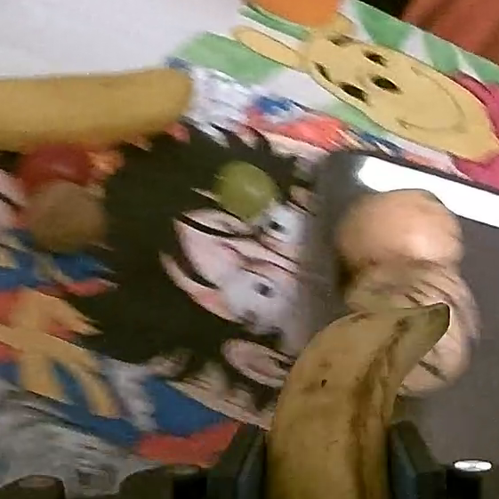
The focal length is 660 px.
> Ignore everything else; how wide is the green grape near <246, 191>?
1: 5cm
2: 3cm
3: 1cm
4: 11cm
2: 3cm
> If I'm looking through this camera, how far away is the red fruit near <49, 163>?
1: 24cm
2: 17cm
1: 24cm
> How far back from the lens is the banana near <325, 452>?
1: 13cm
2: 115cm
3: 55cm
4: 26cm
1: 13cm
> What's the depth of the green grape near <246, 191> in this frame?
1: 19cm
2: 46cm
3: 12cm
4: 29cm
4: 29cm
